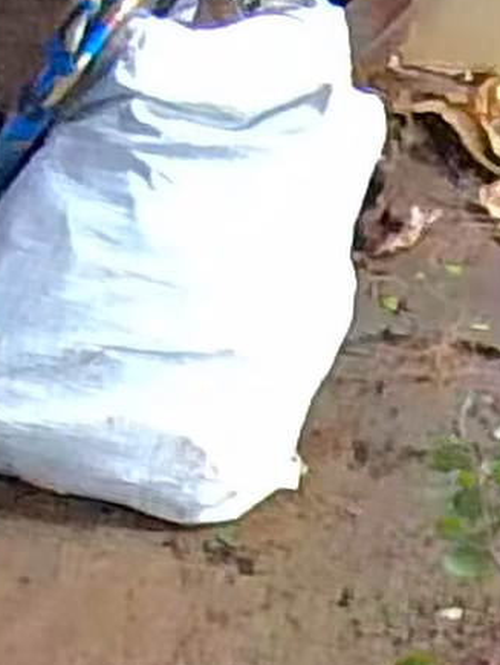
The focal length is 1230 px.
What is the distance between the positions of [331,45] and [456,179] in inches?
18.47

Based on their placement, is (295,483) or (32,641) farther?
(295,483)

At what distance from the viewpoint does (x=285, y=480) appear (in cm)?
109.6

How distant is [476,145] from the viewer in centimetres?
172.3

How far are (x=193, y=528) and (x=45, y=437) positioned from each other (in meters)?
0.151

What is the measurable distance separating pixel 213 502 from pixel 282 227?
0.267m

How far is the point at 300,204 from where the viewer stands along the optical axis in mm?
1159

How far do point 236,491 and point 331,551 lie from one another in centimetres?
9.8

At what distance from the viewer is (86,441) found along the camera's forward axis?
3.411 ft

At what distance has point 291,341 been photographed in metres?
1.140

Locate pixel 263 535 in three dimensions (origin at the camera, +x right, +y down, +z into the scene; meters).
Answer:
(0.012, 0.174, 1.051)

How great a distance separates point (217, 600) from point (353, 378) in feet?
1.118

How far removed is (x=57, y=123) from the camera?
1140mm

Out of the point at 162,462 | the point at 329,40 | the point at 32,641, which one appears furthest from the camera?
the point at 329,40

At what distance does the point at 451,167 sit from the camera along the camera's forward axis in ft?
5.612

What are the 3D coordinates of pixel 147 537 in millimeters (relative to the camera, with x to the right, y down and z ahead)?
(-88, 176, 1052)

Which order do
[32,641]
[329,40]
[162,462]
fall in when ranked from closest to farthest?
[32,641] < [162,462] < [329,40]

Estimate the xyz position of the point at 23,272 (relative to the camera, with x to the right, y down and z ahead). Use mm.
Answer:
(-202, -53, 1097)

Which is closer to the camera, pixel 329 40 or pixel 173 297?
pixel 173 297

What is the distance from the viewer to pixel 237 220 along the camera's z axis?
1.127m

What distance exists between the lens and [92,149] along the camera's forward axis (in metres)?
1.118

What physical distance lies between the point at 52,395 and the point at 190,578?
19.8cm
